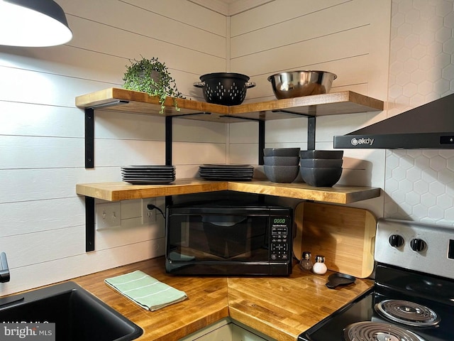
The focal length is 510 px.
Among the stacked plate at 148,174 and the gray ceramic bowl at 320,175, which one is larger lengthwise? Answer: The stacked plate.
What's the span of the perforated black bowl at 224,87 along its longest direction? I need it in metres. Answer: Approx. 0.26 m.
What is the maximum extent of the metal bowl at 301,83? I need it in metres. Answer: Approx. 0.26 m.
Estimate depth: the metal bowl at 301,83. I need it in metres. Answer: Approx. 2.02 m.
